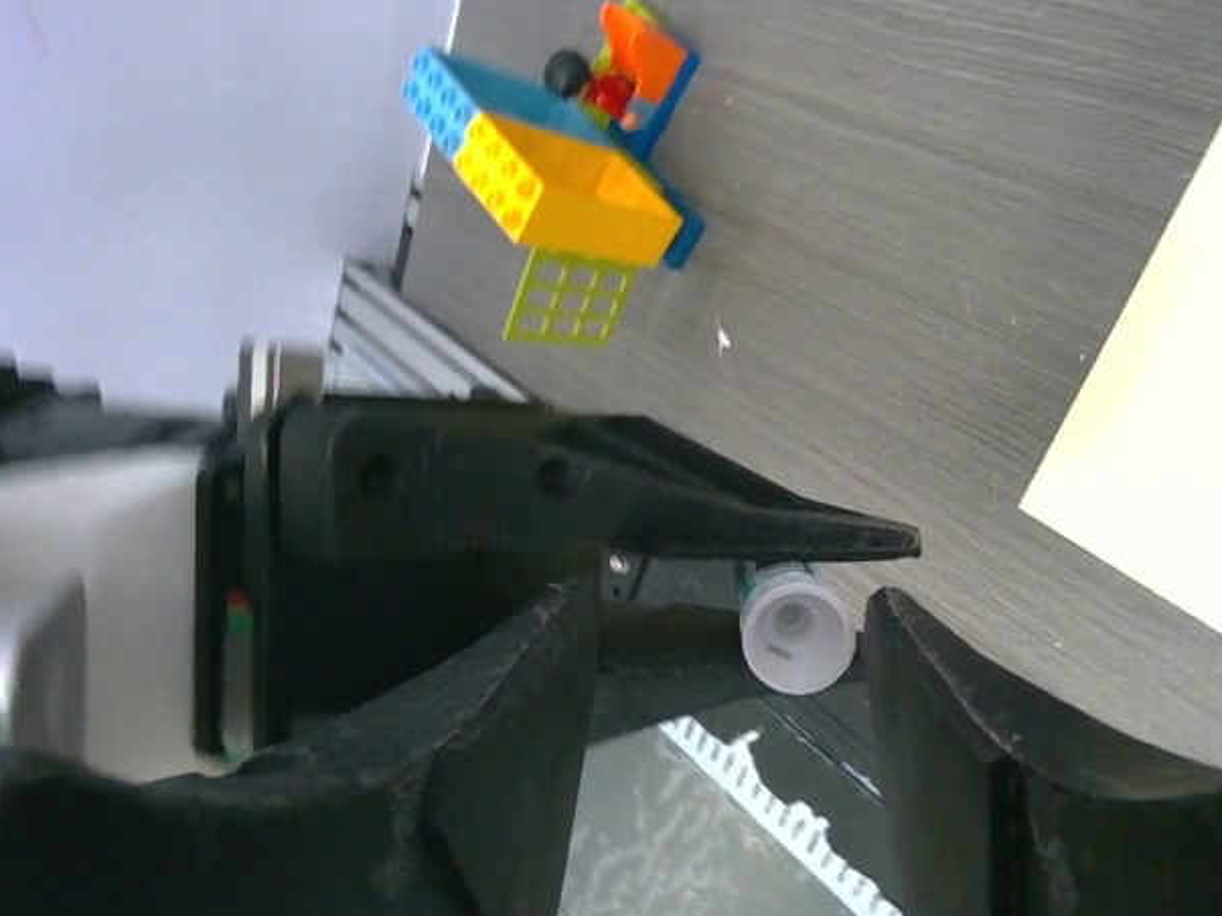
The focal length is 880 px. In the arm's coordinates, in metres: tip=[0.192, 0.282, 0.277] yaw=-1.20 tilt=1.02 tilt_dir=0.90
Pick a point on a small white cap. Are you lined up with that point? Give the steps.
Small white cap: at (795, 617)
Where the gripper would land if lowered vertically: (755, 597)
Offset right in the image ≈ 0.007 m
Offset up in the image ≈ -0.003 m
Image right, in the arm's axes = (cos(yaw), sin(yaw)) = (cos(-1.20), sin(-1.20)) = (0.362, -0.932)
Image up, in the arm's axes = (-sin(yaw), cos(yaw)) = (0.932, 0.362)
Move = offset right · image right + offset up · image up = 0.007 · (0.362, -0.932) + (-0.003) · (0.932, 0.362) = (0.000, -0.008) m
Goal = tip + move = (0.192, 0.282) + (0.000, -0.008) = (0.192, 0.274) m
Distance to move = √(0.000² + (-0.008)²) = 0.008 m
Lined up (within 0.02 m)? 0.008 < 0.02, so yes
